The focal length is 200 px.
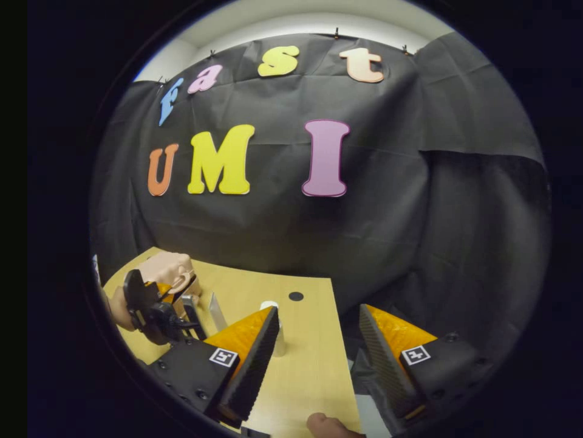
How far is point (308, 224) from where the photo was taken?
2.471 ft

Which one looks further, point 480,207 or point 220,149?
point 220,149

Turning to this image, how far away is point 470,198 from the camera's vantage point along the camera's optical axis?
1.536ft

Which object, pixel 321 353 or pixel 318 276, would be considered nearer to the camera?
pixel 321 353

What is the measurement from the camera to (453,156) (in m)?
0.53

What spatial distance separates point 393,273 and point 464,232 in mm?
385

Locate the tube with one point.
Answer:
[279, 345]

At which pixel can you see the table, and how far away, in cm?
(306,371), 34.6 cm

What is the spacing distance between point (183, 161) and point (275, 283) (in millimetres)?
742

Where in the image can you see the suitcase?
(170, 271)

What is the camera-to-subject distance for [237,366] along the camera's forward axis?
0.213 ft

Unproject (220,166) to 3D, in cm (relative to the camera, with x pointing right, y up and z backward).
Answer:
(-29.0, 24.2, -75.4)

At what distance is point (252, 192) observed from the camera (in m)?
0.76

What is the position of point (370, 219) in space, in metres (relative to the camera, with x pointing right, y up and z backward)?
(0.304, 0.004, -0.732)

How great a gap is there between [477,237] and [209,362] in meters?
0.74

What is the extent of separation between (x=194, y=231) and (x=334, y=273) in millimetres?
657

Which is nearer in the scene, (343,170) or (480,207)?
(480,207)

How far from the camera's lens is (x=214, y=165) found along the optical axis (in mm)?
755

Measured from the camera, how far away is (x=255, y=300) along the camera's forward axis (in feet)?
2.11

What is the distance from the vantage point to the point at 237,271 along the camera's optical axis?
824 mm
